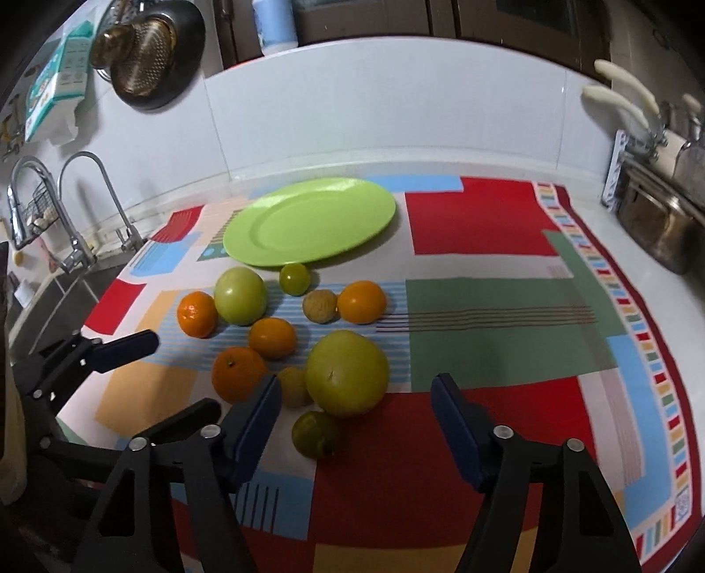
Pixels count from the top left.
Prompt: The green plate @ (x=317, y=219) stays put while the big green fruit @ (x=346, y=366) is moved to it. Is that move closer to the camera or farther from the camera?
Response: farther

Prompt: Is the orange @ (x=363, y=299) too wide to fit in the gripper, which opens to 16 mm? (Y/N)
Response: Y

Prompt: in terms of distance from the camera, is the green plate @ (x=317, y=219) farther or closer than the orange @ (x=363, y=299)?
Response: farther

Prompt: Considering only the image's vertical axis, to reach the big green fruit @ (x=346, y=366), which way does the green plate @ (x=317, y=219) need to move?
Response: down

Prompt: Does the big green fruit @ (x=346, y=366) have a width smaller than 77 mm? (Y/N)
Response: Y

